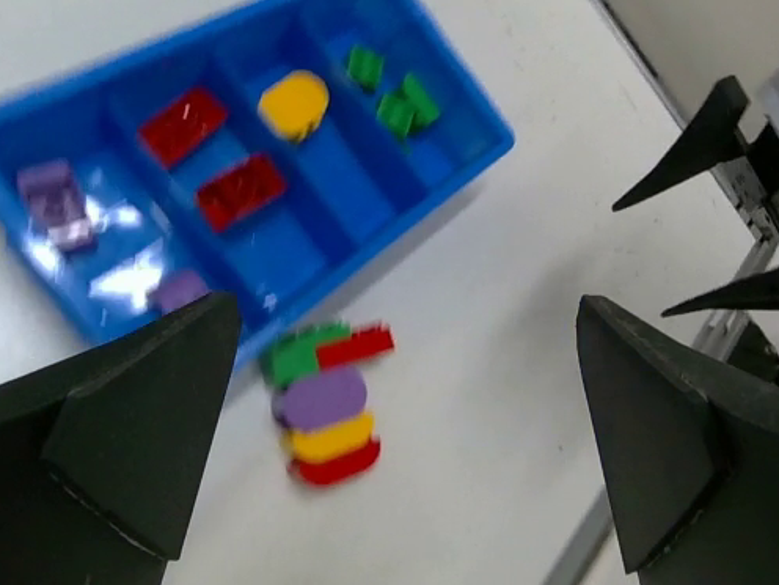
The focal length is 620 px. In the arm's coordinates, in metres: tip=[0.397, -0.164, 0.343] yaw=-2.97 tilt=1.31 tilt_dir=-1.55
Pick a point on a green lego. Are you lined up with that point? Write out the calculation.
Green lego: pixel (289, 359)
Where the gripper would land if it went straight down: (179, 420)
Gap right in the picture ≈ 0.063 m
Gap up in the picture ≈ 0.044 m
Picture right, in the arm's axes = (cos(yaw), sin(yaw)) = (cos(-2.97), sin(-2.97)) = (-0.985, -0.171)
Picture up, in the arm's axes = (-sin(yaw), cos(yaw)) = (0.171, -0.985)
Move = gap right × picture right + gap up × picture up = 0.063 × (-0.985, -0.171) + 0.044 × (0.171, -0.985) = (-0.055, -0.054) m
New position = tip + move = (0.397, -0.164) + (-0.055, -0.054) = (0.342, -0.218) m
Distance to move = √((-0.055)² + (-0.054)²) = 0.077 m
Lined up (within 0.02 m)? 0.077 ≥ 0.02, so no
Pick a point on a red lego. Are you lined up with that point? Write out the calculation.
Red lego: pixel (230, 197)
Where the gripper would land if it went straight down: (179, 420)
Gap right in the picture ≈ 0.004 m
Gap up in the picture ≈ 0.145 m
Picture right, in the arm's axes = (cos(yaw), sin(yaw)) = (cos(-2.97), sin(-2.97)) = (-0.985, -0.171)
Picture up, in the arm's axes = (-sin(yaw), cos(yaw)) = (0.171, -0.985)
Move = gap right × picture right + gap up × picture up = 0.004 × (-0.985, -0.171) + 0.145 × (0.171, -0.985) = (0.021, -0.144) m
New position = tip + move = (0.397, -0.164) + (0.021, -0.144) = (0.418, -0.308) m
Distance to move = √(0.021² + (-0.144)²) = 0.146 m
Lined up (within 0.02 m)? 0.146 ≥ 0.02, so no
